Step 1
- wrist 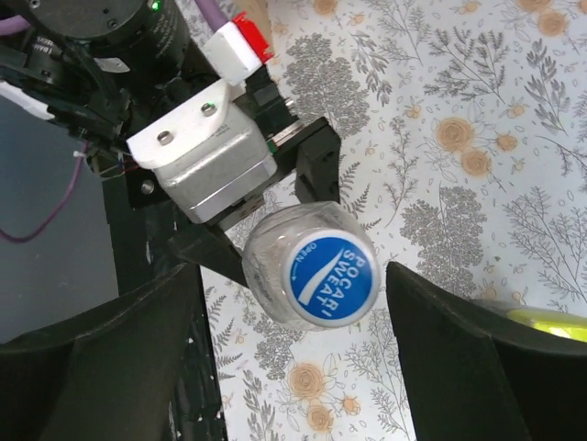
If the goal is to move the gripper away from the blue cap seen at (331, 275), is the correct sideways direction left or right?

Left

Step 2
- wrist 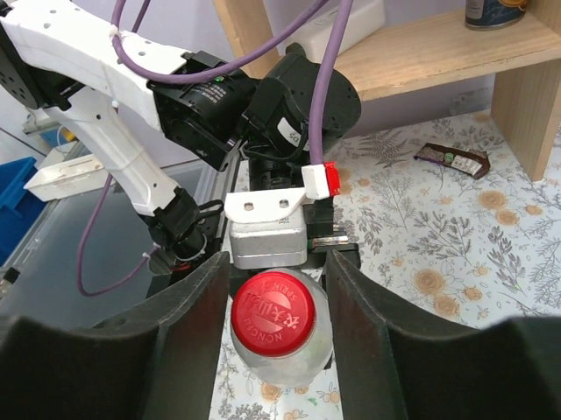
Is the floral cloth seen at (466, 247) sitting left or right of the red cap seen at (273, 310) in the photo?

Right

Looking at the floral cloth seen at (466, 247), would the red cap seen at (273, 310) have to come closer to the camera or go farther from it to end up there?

Farther

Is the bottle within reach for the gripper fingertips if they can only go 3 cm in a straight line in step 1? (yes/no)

No

